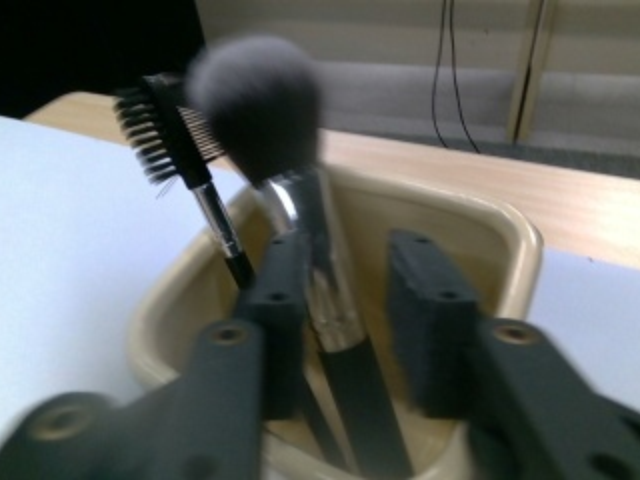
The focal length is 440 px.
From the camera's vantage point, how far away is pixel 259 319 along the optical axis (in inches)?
2.90

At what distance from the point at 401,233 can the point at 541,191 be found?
0.778 ft

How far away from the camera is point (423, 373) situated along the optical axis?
0.079 meters

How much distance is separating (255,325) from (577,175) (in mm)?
311

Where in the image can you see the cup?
(487, 231)

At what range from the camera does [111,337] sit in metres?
0.235

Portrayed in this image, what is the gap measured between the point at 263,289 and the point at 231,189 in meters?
0.248

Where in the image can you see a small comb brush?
[155,125]

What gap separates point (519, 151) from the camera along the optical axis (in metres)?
1.408

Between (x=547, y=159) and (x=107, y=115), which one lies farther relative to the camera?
(x=547, y=159)

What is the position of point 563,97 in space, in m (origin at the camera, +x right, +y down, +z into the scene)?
(0.716, -0.422, 1.290)

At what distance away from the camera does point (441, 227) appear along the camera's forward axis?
0.409 ft

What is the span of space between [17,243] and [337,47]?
50.94 inches

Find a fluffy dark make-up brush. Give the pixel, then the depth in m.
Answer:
(259,95), 0.095 m

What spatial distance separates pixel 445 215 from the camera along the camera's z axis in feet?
0.399

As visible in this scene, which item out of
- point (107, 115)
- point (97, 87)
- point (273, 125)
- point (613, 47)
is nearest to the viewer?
point (273, 125)

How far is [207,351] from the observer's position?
0.208 ft

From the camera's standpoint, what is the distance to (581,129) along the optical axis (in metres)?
1.343

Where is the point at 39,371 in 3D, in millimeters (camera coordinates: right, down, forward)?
(-149, 70, 226)
